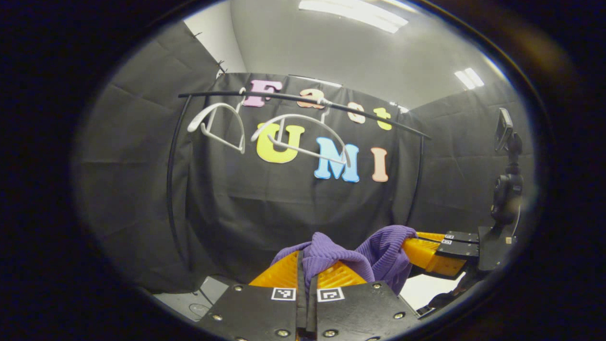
Let me know the depth of the surface at (335, 157). Give it in m.
=> 1.001 m
Compute the depth of the surface at (408, 165) in camera coordinates. Give it in m.
=> 1.009 m
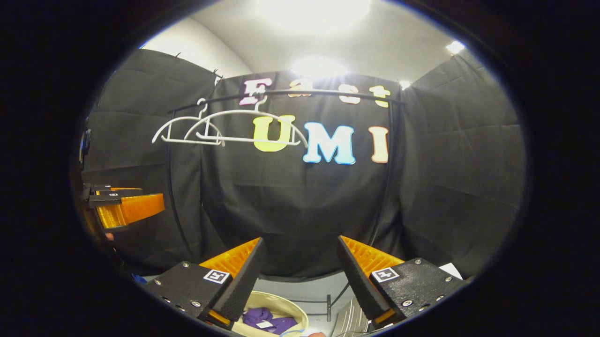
Let me know the depth of the surface at (338, 84). Give it in m.
=> 1.053 m
Compute the depth of the surface at (326, 98) in camera coordinates. Give it in m.
=> 1.041 m
